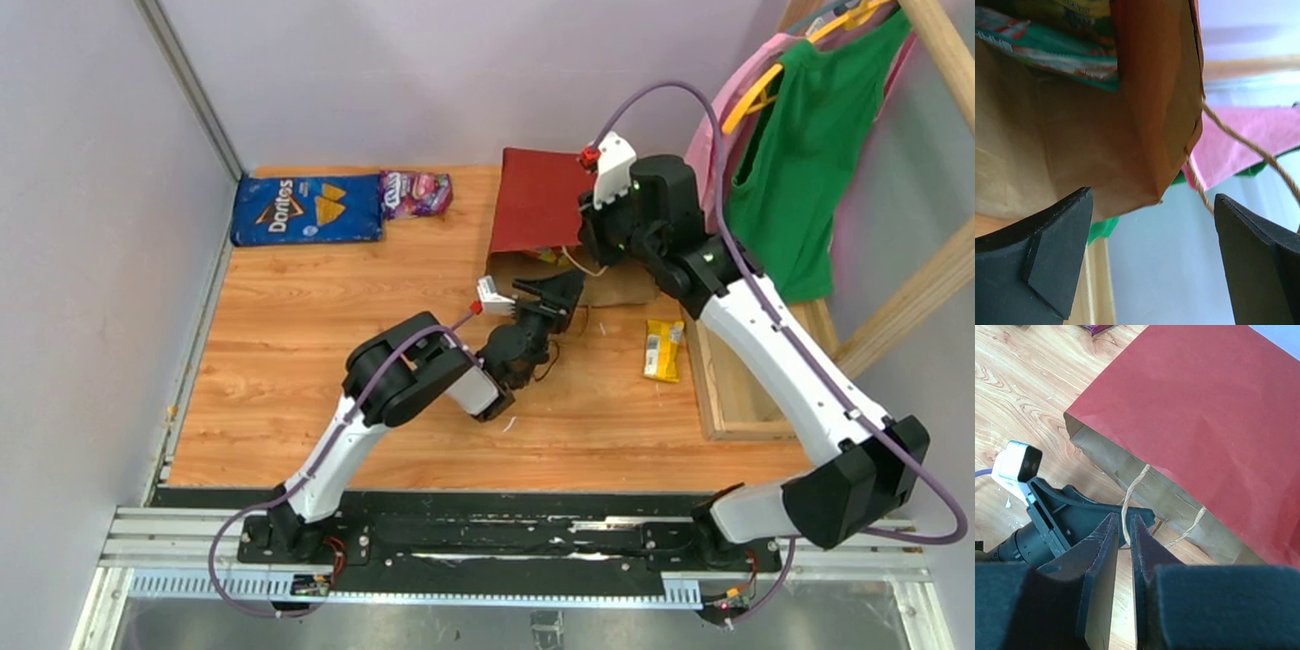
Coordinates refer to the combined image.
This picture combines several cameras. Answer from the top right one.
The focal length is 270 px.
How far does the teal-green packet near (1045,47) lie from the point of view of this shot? ~227 mm
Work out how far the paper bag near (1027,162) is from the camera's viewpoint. ~273 mm
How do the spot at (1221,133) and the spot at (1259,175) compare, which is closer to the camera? the spot at (1221,133)
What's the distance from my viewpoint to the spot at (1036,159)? ~291 mm
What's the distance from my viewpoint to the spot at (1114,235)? ~585 mm
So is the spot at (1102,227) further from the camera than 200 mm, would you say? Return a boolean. true
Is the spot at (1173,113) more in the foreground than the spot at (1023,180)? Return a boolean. true
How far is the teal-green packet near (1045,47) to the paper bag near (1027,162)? ~112 mm
